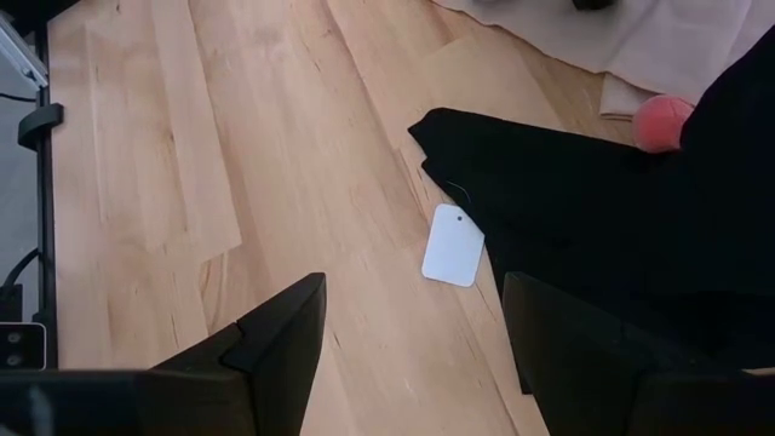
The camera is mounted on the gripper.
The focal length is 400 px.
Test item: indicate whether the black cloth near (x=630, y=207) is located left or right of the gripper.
Right
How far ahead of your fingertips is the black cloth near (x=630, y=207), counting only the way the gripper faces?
About 127 mm
